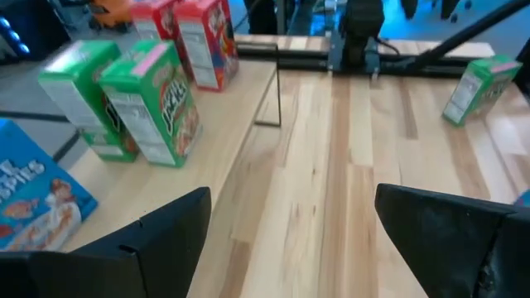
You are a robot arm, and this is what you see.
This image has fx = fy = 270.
As seen in the photo, which lies farther from the camera: the green box at column 142, row 82 or the red box at column 201, row 15? Return JSON.
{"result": "red box"}
Please work out how wide the green box at column 142, row 82 is. In metres, please. Return JSON.
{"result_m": 0.077}
how long is the green box at column 142, row 82 actually, not in the image
In metres, please. Return JSON.
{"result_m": 0.124}
Not the pixel distance, the real one: how far is the green box at column 142, row 82 from the red box at column 201, row 15 in metres? Return JSON.
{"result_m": 0.137}
